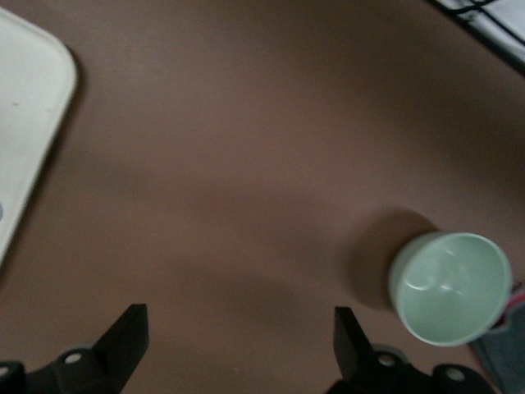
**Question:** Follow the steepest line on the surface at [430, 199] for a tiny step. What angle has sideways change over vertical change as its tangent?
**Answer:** 90°.

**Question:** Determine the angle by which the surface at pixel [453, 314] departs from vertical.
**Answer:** 43°.

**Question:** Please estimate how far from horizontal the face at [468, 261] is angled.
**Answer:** 36°.

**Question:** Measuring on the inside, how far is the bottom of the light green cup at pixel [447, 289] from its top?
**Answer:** 3.8 centimetres.

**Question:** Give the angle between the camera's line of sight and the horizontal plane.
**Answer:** 79°.

